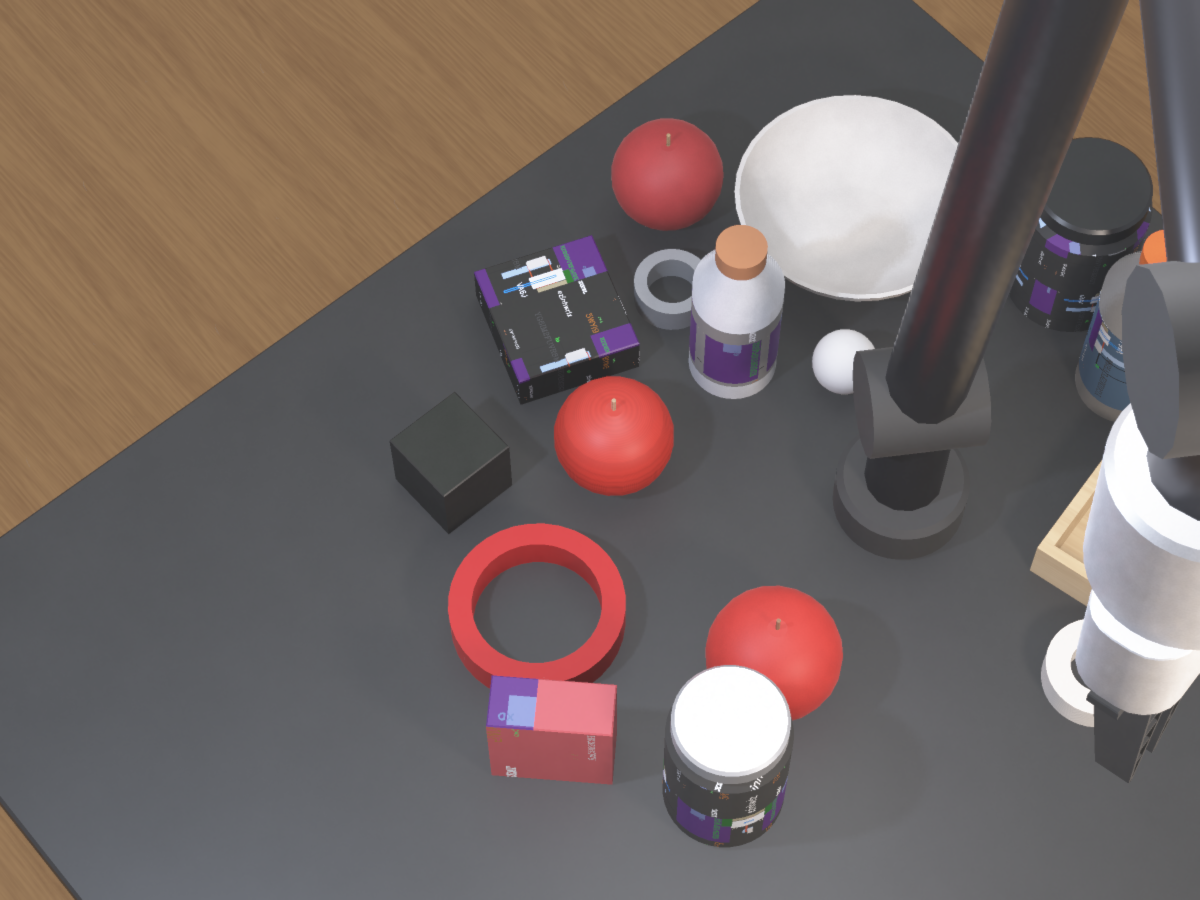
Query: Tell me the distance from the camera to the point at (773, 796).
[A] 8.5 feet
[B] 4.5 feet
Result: B
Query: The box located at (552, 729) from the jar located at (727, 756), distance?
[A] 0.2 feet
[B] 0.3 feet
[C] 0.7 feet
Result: B
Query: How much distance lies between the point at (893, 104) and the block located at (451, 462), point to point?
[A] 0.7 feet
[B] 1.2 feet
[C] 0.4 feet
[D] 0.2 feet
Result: B
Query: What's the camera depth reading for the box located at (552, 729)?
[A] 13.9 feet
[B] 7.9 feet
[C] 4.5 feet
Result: C
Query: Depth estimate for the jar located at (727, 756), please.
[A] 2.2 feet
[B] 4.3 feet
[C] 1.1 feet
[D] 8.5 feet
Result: B
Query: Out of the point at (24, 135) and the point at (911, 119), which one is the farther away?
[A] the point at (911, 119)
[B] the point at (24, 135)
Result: B
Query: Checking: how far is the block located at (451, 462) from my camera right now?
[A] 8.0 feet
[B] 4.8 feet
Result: B
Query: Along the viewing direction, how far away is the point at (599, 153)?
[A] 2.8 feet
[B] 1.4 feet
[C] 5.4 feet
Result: C
